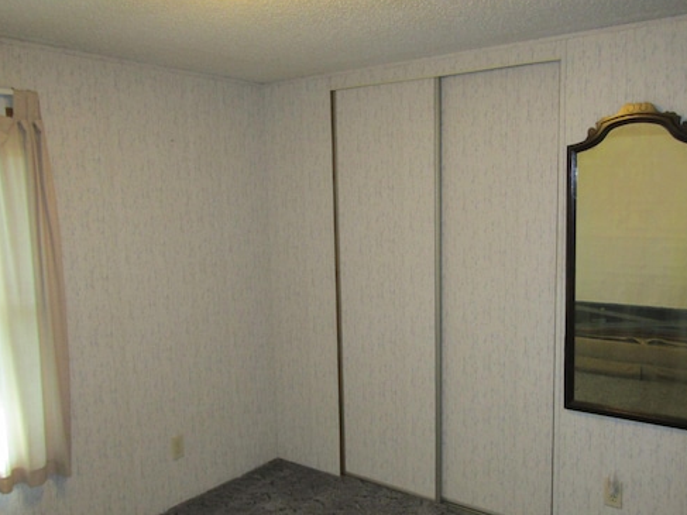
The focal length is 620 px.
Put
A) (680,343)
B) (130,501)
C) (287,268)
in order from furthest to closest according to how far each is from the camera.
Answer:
(287,268) → (130,501) → (680,343)

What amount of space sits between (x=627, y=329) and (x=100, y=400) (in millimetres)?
2378

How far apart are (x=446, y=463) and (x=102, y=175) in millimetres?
2218

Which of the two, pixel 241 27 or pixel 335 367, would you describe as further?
pixel 335 367

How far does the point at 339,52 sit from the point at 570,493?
2262 mm

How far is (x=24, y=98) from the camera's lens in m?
2.61

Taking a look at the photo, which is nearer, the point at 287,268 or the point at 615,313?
the point at 615,313

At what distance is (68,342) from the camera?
281 cm

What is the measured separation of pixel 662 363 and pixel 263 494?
7.07 feet

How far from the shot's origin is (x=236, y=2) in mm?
2132

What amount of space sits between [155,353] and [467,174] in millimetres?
1794

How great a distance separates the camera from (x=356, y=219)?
11.2 ft

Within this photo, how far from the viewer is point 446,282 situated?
3.14 meters

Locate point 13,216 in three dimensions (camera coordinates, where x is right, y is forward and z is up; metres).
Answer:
(-1.32, 2.56, 0.16)

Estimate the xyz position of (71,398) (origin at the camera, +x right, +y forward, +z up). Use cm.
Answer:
(-122, 283, -63)

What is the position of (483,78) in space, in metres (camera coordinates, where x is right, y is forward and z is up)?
(0.66, 2.95, 0.84)

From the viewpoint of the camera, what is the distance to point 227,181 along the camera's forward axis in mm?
3527

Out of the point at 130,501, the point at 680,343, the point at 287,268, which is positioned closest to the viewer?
the point at 680,343

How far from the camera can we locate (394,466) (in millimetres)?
3383

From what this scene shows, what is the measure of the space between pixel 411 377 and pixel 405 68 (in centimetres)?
158

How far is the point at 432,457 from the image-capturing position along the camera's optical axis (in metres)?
3.23

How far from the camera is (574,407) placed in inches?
106

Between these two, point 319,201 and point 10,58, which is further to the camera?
point 319,201
